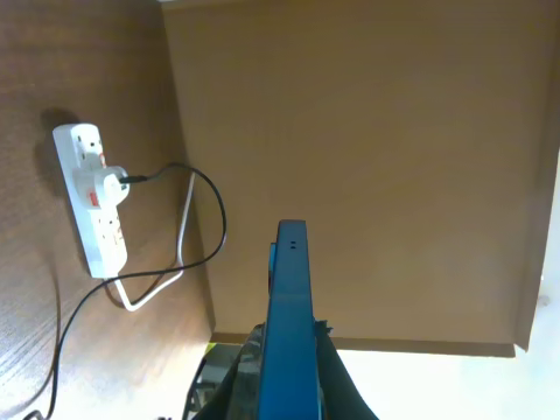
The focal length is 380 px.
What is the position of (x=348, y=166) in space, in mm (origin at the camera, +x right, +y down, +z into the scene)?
(148, -95, 816)

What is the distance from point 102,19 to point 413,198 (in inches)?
26.02

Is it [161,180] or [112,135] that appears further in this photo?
[161,180]

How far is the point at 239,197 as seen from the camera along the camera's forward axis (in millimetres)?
897

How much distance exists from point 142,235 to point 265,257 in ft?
1.136

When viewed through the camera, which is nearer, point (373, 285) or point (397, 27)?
point (397, 27)

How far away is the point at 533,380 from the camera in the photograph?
2.553 m

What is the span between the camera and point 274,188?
869 mm

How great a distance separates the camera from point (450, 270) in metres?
0.854

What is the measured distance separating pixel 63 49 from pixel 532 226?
0.901 meters

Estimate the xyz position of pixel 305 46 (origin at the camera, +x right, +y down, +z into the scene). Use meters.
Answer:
(0.051, -0.328, 0.756)

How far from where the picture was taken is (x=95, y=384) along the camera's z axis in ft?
1.725

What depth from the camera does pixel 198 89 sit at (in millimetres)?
828

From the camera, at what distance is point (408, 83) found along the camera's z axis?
2.427 feet

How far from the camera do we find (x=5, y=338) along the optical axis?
38.9cm

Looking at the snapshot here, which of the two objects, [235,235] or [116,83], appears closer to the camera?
[116,83]

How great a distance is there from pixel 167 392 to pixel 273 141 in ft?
1.805

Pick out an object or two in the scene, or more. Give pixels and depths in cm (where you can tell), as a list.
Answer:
- socket (92,200): 46.9 cm
- phone (289,315)
- cardboard panel (391,139): 78.1 cm
- table (145,99): 70.1 cm
